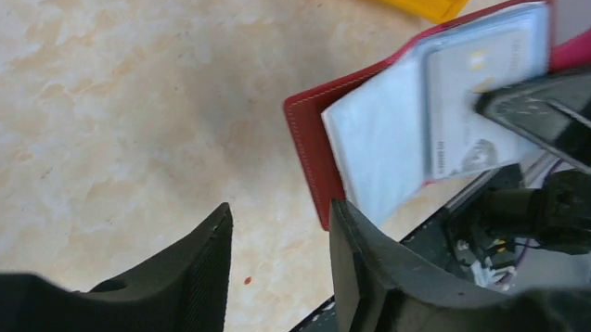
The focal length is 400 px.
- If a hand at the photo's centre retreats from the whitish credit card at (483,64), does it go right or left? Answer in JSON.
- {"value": "left"}
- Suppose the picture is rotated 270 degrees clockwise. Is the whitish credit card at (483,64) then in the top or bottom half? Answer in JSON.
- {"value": "top"}
